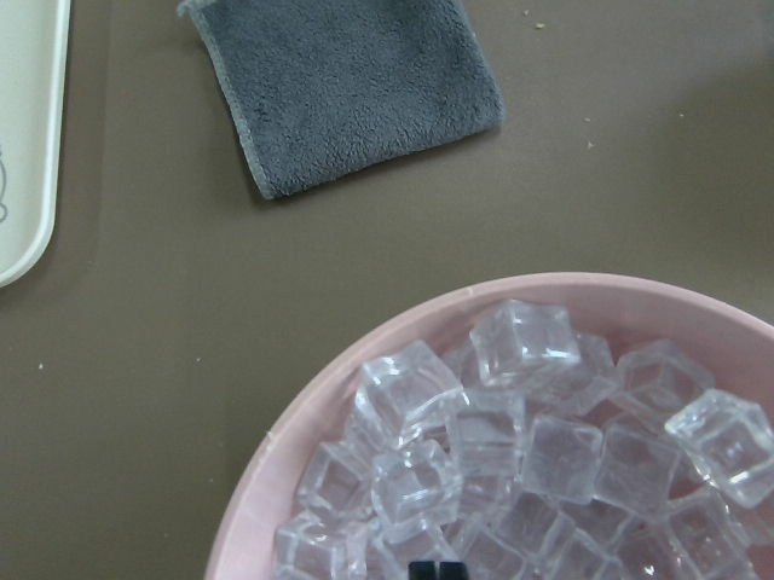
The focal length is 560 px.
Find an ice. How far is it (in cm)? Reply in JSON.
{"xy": [560, 465], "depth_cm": 17.3}
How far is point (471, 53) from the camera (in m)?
0.268
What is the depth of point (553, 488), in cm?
17.3
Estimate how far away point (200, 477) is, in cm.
24.8
